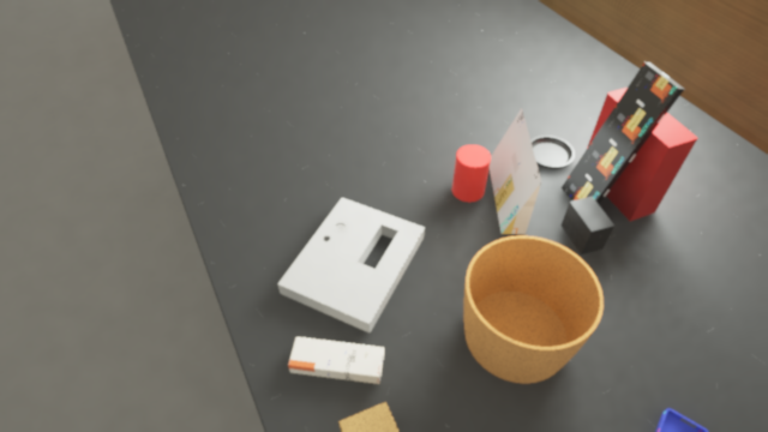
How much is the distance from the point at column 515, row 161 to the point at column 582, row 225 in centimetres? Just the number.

12.7

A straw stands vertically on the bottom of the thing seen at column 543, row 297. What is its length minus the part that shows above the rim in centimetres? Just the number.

9.7

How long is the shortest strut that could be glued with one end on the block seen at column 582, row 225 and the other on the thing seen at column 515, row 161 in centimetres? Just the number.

5.3

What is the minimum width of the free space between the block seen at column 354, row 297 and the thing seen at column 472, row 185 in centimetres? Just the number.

9.1

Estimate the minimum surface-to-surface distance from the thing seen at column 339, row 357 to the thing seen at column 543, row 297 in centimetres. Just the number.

9.6

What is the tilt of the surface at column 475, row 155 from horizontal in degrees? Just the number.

0

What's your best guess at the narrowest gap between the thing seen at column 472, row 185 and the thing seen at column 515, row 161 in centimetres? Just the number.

1.4

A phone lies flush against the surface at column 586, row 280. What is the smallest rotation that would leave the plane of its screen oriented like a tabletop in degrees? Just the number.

87

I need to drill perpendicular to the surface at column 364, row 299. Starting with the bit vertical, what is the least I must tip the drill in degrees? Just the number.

0

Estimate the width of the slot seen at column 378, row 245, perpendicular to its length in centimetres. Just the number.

2.6

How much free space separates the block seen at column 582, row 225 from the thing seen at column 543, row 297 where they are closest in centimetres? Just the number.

9.1

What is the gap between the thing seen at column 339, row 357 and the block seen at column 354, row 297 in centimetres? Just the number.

2.6

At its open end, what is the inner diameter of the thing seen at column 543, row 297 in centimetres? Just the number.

13.6

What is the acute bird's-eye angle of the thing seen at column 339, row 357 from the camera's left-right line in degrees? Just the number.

8

